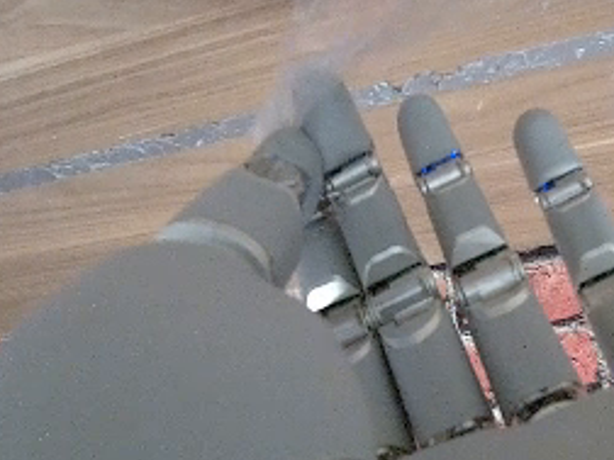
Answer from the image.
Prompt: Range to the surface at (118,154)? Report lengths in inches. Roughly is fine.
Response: Maybe 15 in.

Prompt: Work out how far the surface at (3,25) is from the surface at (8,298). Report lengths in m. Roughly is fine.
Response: roughly 0.36 m

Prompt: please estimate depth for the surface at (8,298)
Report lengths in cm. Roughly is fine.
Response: It's about 58 cm away.

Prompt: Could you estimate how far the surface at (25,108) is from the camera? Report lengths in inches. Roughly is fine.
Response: Around 13 in.

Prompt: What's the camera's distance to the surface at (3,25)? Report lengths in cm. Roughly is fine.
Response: I'd say 29 cm.

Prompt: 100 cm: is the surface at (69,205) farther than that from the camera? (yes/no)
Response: no

